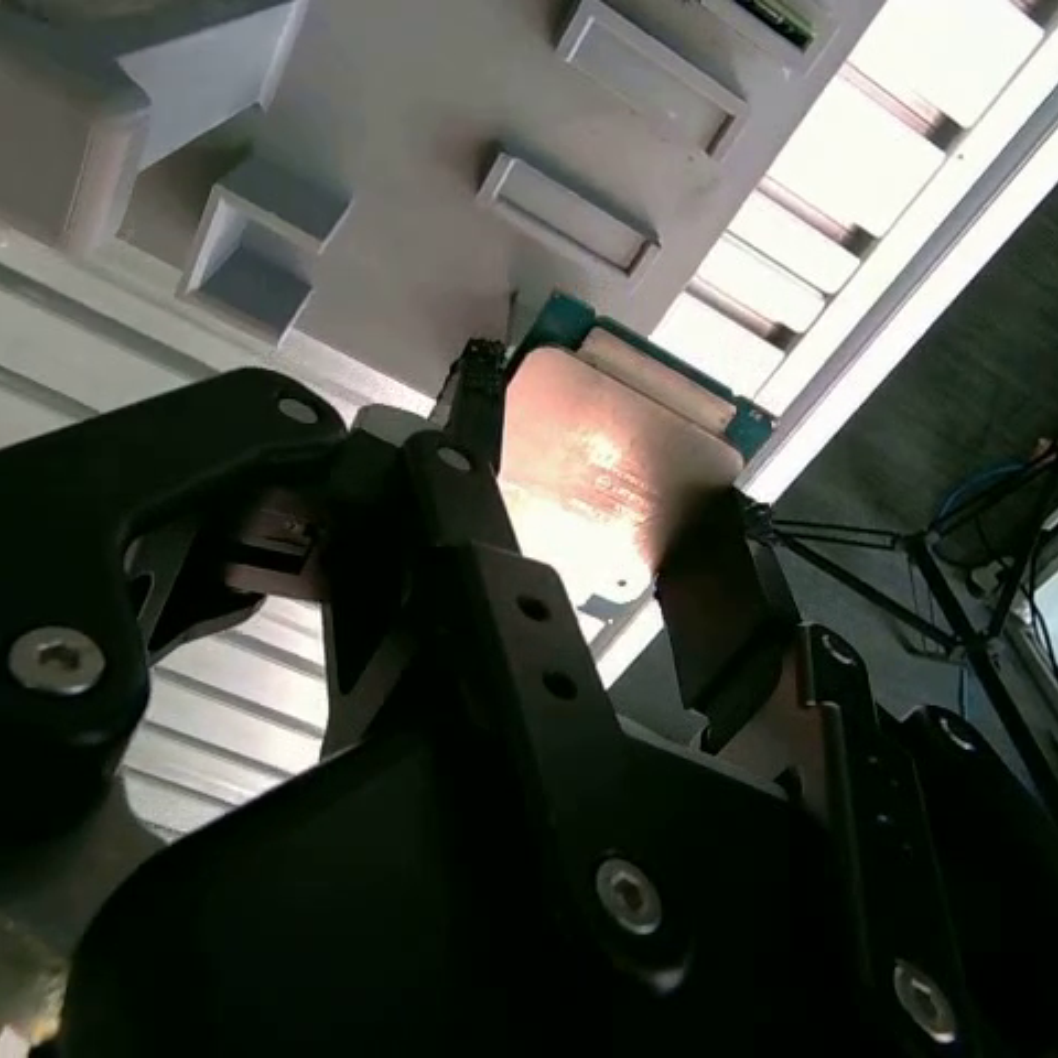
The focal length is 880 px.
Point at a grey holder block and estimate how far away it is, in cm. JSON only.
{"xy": [265, 219], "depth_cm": 24.4}
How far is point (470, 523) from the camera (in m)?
0.098
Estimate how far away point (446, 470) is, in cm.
10.6
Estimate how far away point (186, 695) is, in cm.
41.9
